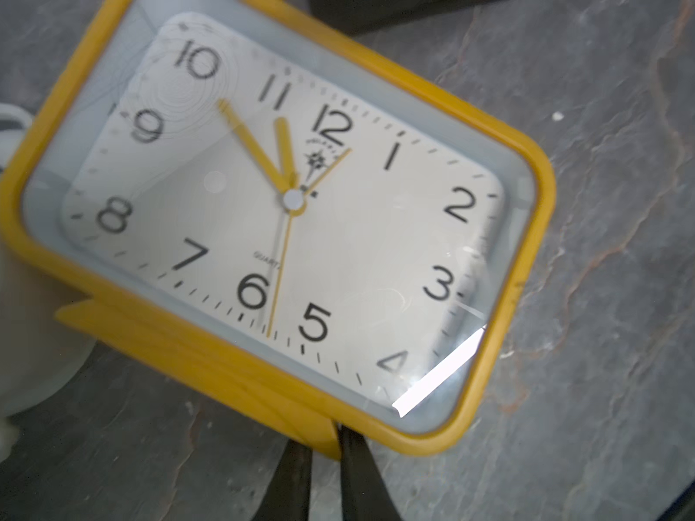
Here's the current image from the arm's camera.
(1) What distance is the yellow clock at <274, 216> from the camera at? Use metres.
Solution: about 0.094 metres
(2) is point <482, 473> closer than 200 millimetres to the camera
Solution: yes
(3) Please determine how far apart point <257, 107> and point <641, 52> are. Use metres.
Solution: about 0.191 metres
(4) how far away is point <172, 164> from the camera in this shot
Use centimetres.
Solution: about 9.0 centimetres
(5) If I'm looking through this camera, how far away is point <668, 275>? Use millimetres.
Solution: about 147 millimetres
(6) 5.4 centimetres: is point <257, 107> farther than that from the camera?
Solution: yes
